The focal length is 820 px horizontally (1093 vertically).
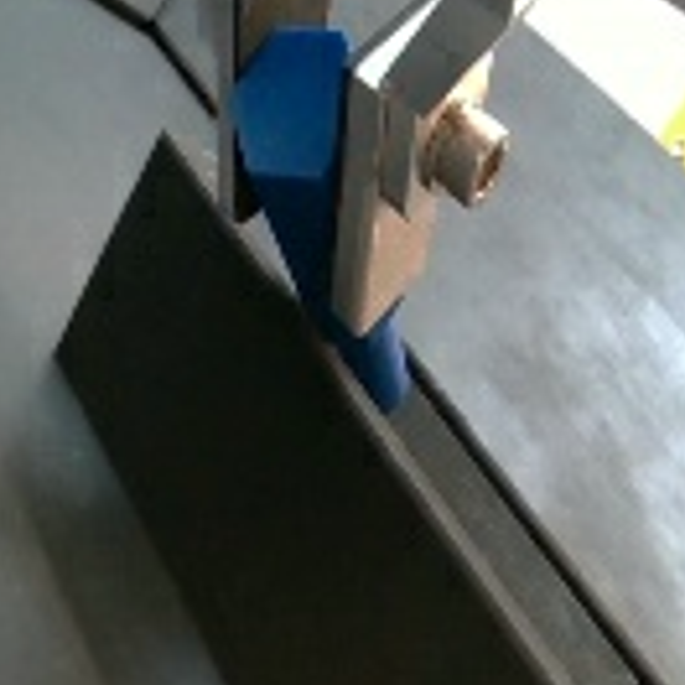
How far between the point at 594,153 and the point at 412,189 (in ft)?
1.254

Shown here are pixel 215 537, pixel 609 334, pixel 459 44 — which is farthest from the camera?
pixel 609 334

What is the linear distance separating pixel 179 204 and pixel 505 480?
0.238 meters

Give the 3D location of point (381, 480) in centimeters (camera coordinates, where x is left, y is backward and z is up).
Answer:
(-0.7, -14.1, -1.8)

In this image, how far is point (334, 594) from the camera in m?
0.143

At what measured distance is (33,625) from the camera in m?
0.128

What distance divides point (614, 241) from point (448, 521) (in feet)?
1.096

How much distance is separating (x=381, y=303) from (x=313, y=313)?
1.7 centimetres

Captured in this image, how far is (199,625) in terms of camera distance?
0.517ft

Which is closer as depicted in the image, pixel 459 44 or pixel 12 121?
pixel 459 44

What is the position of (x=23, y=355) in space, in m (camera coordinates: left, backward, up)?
(0.072, -0.177, -0.002)

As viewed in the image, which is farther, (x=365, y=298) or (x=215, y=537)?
(x=215, y=537)

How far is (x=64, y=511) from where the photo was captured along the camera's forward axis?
6.01 inches

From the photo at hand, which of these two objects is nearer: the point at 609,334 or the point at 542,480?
the point at 542,480

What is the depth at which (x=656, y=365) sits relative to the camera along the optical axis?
1.330ft

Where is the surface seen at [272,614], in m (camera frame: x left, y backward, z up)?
(0.013, -0.149, -0.038)

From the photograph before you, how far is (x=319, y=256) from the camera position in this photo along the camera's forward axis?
0.143 meters

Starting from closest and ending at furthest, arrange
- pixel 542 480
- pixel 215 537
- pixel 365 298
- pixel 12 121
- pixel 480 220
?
pixel 365 298, pixel 215 537, pixel 12 121, pixel 542 480, pixel 480 220

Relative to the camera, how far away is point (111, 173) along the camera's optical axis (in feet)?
0.975

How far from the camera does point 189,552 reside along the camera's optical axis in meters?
0.161

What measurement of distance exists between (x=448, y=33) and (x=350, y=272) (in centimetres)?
3.5

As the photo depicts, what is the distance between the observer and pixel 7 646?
4.78 inches

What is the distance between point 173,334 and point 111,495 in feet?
0.094
